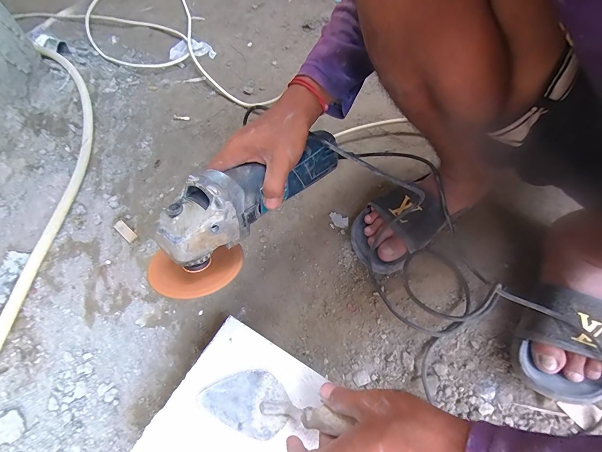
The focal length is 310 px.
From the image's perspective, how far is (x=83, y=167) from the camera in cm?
64.7

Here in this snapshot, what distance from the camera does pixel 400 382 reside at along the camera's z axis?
0.414 m

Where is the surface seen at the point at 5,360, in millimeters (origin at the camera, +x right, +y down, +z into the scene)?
(-456, 208, 449)

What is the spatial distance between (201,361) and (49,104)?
710 mm

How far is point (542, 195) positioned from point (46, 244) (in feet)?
2.860

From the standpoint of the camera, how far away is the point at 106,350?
0.452m

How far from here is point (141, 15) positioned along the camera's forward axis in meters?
0.945

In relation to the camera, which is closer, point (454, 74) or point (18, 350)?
point (454, 74)

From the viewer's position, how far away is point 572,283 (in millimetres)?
403

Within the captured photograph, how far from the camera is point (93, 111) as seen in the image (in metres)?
0.715

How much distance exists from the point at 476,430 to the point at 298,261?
32.8cm

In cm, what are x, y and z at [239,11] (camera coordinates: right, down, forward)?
(-18.6, -63.7, 94.7)

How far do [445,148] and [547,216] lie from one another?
278mm

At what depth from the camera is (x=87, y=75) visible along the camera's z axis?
0.773m

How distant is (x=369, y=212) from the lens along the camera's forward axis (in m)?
0.513

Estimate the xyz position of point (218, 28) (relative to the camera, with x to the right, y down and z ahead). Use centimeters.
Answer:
(-24.0, -56.9, 91.2)

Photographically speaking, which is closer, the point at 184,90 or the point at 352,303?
the point at 352,303

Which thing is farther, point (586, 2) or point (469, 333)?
point (469, 333)

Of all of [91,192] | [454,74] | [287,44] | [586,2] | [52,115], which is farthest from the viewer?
[287,44]

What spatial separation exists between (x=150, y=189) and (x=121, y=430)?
41.4 cm

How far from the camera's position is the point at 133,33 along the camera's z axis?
0.917m

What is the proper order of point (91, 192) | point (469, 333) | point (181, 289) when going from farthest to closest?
point (91, 192) → point (469, 333) → point (181, 289)

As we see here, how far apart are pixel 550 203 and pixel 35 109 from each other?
1.037 m
